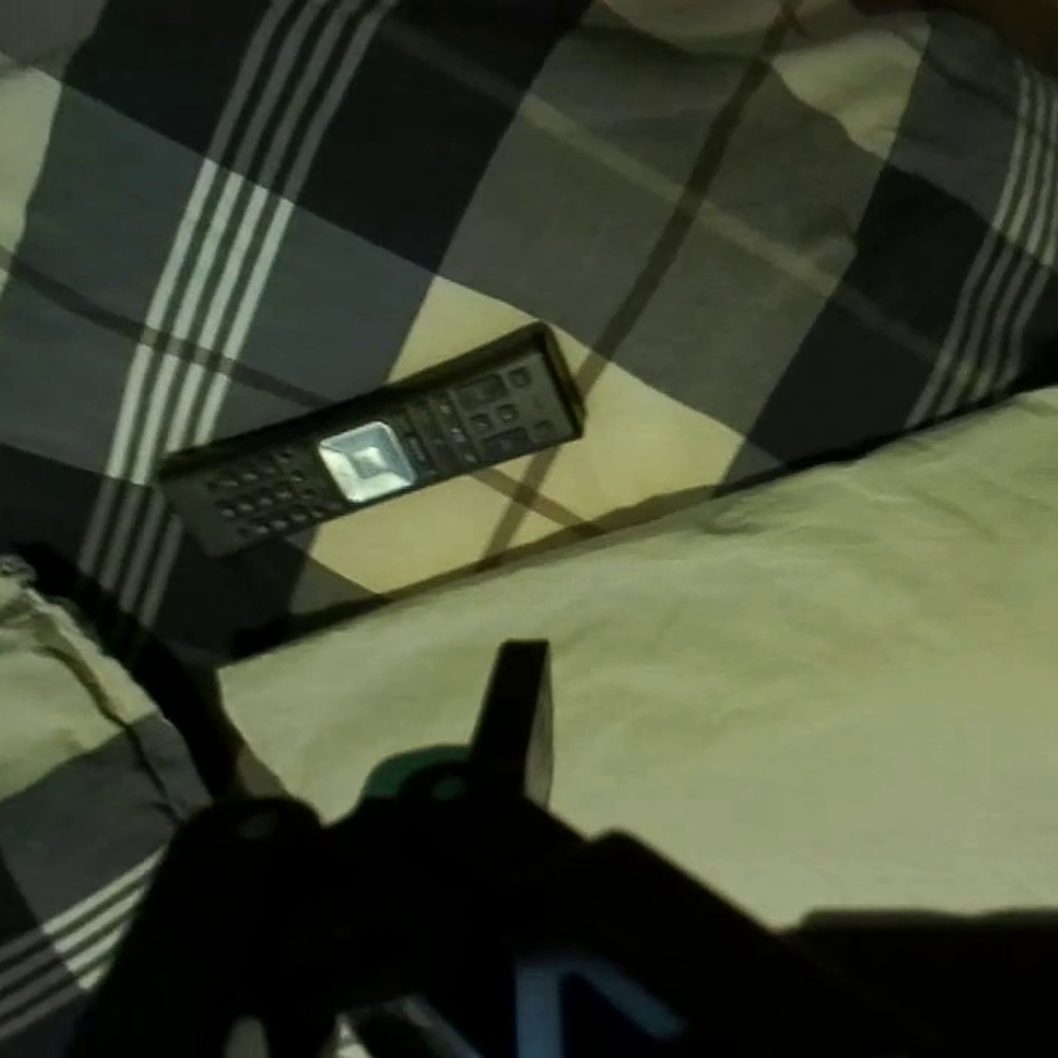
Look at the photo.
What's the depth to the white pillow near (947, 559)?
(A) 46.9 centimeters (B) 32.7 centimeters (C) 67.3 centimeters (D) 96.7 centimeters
(A)
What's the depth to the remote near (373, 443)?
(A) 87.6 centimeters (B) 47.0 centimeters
(B)
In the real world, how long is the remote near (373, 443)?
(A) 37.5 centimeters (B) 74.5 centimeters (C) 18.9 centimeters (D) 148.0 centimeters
(C)
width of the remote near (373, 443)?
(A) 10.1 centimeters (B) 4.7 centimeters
(B)
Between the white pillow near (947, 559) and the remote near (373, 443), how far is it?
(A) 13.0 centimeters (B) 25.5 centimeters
(B)
